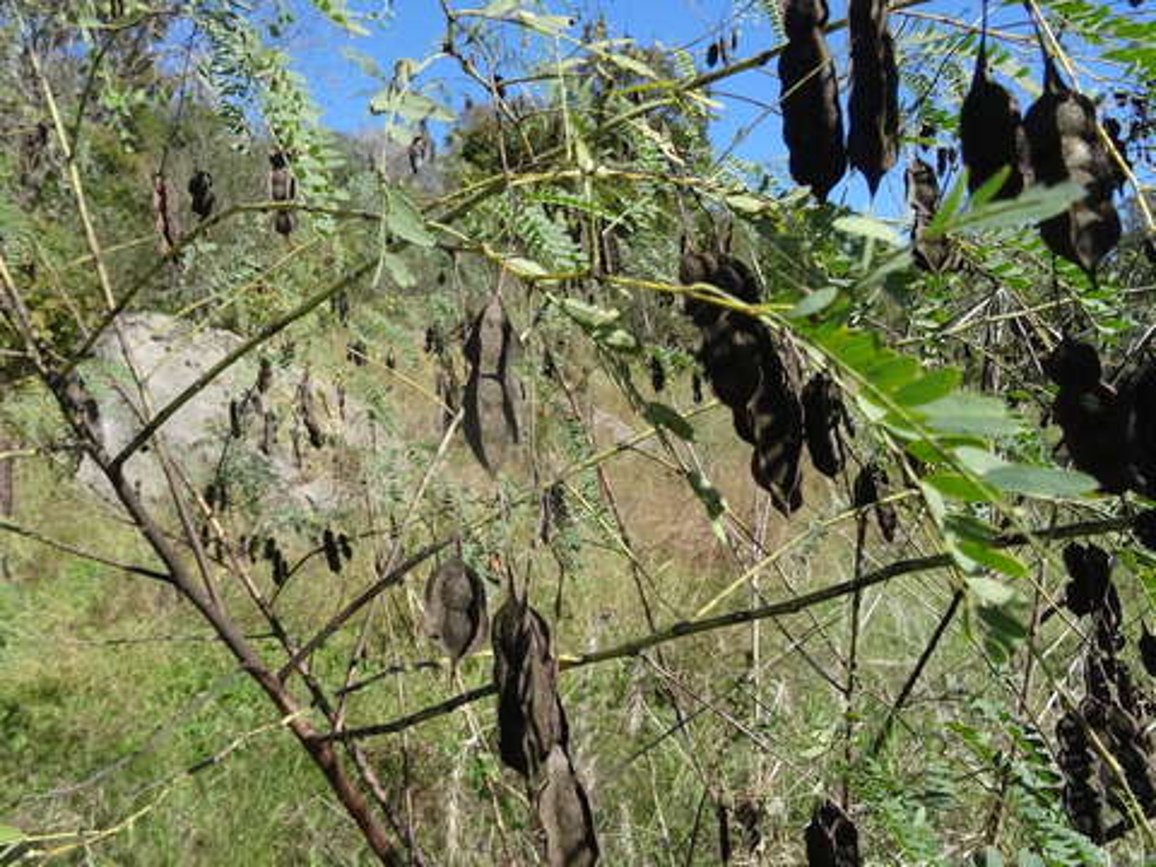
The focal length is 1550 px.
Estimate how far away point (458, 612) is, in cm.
56.8
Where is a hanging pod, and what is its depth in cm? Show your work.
Position in the image: (1077, 164)
Edges: (1041, 37), (1094, 273)
Size in the image = √((1094 − 1041)² + (273 − 37)²) = 242 px
Real size ≈ 6.6 cm
Depth = focal length × real size ÷ size in the image = 1550 × 6.6 ÷ 242 = 42.3 cm
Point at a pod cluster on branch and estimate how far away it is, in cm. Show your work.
Position in the image: (747, 374)
Edges: (704, 254), (795, 509)
Size in the image = √((795 − 704)² + (509 − 254)²) = 271 px
Real size ≈ 8.2 cm
Depth = focal length × real size ÷ size in the image = 1550 × 8.2 ÷ 271 = 46.9 cm
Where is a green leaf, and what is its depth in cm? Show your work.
Position in the image: (1041, 480)
Edges: (983, 475), (1096, 485)
Size in the image = √((1096 − 983)² + (485 − 475)²) = 113 px
Real size ≈ 2.9 cm
Depth = focal length × real size ÷ size in the image = 1550 × 2.9 ÷ 113 = 39.8 cm
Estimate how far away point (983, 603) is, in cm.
40.0
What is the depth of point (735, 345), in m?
0.462
